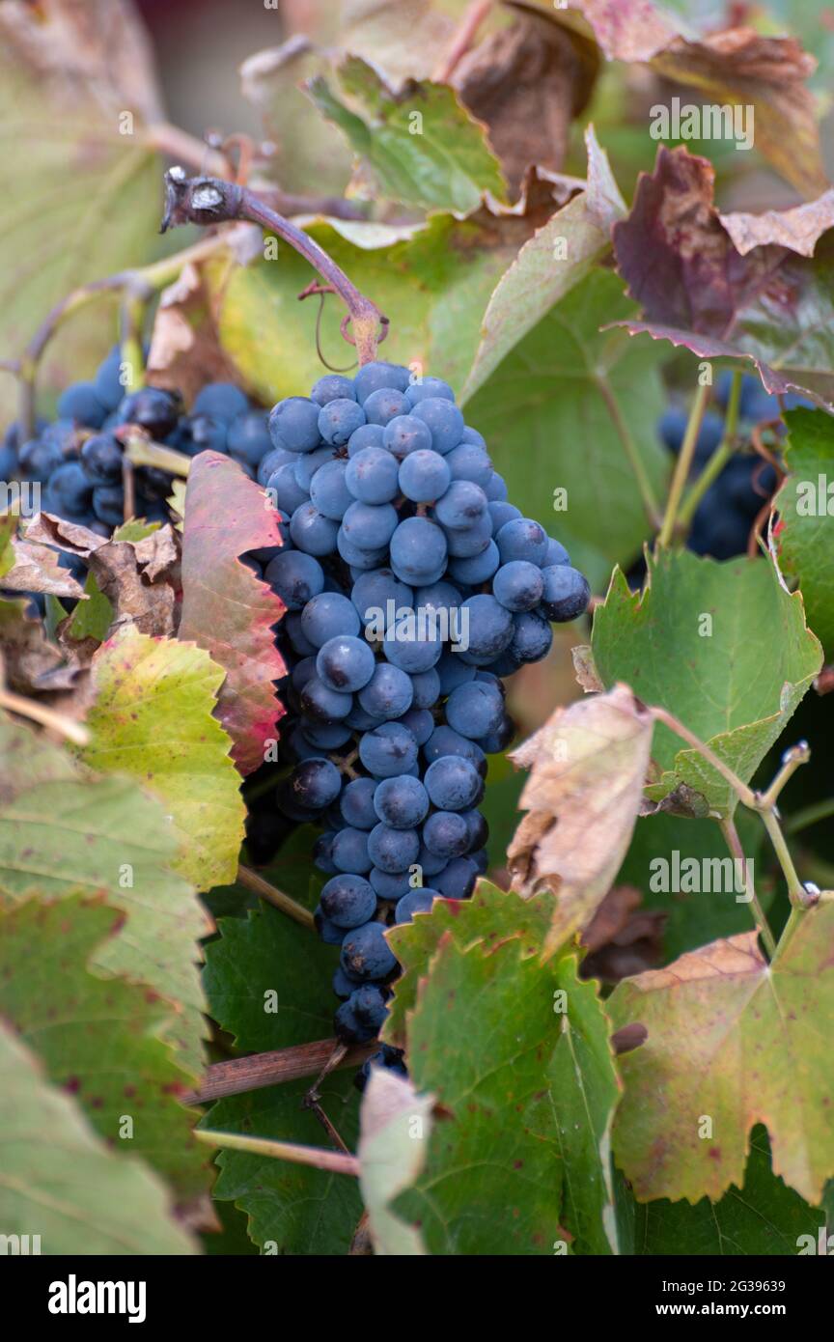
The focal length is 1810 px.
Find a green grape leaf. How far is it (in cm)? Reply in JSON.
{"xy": [506, 1080], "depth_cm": 42.5}
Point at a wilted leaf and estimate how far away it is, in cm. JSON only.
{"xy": [233, 601], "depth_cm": 44.8}
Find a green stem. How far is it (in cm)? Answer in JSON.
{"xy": [682, 464], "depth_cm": 57.1}
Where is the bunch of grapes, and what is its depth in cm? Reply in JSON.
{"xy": [399, 647], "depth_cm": 44.3}
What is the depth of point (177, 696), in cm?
44.0
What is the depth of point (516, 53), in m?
0.626
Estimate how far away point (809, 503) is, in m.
0.495
